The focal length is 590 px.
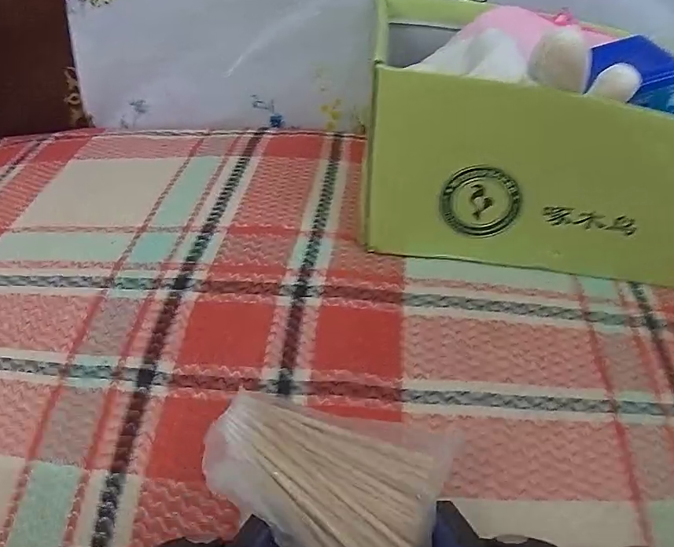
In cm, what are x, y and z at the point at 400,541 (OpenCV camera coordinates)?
(1.5, 6.4, 13.0)

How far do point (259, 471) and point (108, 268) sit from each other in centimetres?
14.6

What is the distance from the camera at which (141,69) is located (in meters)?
0.368

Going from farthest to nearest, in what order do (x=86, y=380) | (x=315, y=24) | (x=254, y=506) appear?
(x=315, y=24), (x=86, y=380), (x=254, y=506)

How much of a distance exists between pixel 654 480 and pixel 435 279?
0.123 m

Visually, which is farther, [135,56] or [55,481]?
[135,56]

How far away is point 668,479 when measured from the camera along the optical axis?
17.2 centimetres

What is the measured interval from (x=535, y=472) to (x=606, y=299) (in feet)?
0.351

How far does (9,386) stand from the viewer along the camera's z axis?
19.5cm

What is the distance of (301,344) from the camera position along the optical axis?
0.217 meters

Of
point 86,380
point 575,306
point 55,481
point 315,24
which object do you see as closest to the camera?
point 55,481

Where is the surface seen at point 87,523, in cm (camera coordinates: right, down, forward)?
(-7.7, 7.3, 15.5)

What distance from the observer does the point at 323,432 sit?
0.507 ft

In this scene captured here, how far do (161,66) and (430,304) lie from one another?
256 mm

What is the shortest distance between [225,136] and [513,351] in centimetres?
23.6

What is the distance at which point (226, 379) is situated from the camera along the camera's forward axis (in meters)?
0.203

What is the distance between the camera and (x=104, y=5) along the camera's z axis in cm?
33.6

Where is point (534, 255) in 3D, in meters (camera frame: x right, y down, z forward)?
(0.089, -0.010, 0.255)

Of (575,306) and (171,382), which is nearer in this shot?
(171,382)

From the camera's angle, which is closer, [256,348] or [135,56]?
[256,348]

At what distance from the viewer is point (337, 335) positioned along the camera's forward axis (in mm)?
221

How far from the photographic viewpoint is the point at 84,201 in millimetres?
296

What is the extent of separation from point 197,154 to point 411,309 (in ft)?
0.585
